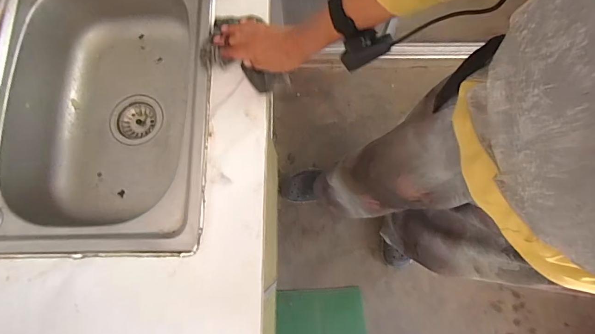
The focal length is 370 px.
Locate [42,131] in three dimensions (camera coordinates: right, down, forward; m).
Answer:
(-0.515, -0.074, 0.747)

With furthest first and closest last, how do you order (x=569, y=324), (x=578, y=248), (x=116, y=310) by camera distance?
(x=569, y=324) > (x=116, y=310) > (x=578, y=248)

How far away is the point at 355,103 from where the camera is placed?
140.5 cm

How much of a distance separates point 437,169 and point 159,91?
0.580m

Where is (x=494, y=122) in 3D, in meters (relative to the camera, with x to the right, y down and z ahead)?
(0.182, -0.042, 0.334)

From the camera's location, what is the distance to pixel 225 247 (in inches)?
21.79

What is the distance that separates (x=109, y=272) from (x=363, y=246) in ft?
2.865

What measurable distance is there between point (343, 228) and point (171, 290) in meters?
0.809

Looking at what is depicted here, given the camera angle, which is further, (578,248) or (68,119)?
(68,119)

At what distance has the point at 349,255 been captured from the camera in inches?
49.65

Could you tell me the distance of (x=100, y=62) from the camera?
78.2cm

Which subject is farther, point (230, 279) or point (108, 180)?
point (108, 180)

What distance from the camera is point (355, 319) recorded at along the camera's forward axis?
1254 millimetres

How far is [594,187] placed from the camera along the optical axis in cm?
23.9

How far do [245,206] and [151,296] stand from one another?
184 millimetres

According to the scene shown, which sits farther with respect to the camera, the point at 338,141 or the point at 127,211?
the point at 338,141

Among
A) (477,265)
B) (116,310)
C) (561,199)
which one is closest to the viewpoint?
(561,199)

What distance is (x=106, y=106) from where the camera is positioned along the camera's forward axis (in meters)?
0.774

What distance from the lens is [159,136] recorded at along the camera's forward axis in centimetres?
76.0

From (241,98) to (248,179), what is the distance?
0.133 m

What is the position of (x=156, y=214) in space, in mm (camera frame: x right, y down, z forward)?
(-216, 72, 570)

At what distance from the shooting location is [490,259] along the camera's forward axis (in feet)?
2.059
